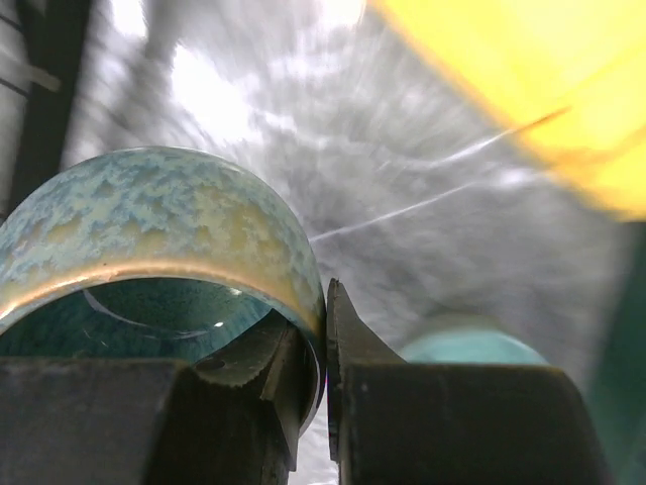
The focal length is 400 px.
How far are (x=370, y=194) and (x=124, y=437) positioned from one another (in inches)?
9.27

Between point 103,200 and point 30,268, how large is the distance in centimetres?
2.0

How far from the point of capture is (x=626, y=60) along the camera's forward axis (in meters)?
0.180

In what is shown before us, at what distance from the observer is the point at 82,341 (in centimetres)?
13.6

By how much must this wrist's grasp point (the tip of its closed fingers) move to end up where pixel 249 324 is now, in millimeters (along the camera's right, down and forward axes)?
(-27, 16, 11)

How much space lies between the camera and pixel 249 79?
241 millimetres

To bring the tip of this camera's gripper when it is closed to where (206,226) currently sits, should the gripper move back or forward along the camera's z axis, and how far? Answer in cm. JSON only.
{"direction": "back", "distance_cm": 5.5}

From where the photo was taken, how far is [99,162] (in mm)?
104

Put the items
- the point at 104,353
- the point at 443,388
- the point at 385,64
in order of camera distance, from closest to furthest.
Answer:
the point at 443,388 → the point at 104,353 → the point at 385,64

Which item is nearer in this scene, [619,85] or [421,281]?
[619,85]

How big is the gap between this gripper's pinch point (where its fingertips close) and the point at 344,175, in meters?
0.123

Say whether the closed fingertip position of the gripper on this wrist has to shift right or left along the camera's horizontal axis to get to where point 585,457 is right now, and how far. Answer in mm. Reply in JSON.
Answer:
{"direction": "right", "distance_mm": 25}

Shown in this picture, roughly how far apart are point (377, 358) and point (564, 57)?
180 millimetres

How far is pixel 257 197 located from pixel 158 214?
0.100 feet

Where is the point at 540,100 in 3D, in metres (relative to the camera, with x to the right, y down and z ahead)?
(0.104, -0.069, 0.194)

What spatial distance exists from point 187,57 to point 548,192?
237 millimetres

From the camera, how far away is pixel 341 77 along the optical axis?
0.768 feet

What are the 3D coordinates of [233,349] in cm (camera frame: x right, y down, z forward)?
(-2.1, 2.3, 8.4)

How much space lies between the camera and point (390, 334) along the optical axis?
29.4cm

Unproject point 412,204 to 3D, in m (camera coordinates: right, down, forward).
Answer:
(0.053, -0.023, 0.256)

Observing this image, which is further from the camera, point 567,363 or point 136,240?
point 567,363

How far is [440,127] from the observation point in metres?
0.237

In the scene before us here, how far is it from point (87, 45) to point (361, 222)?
20.6 centimetres

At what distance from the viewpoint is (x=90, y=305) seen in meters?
0.142

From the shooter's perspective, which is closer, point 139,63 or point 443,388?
point 443,388

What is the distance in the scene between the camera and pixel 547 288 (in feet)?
0.870

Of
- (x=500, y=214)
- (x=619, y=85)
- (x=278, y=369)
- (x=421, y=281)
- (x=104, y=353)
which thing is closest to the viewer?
(x=278, y=369)
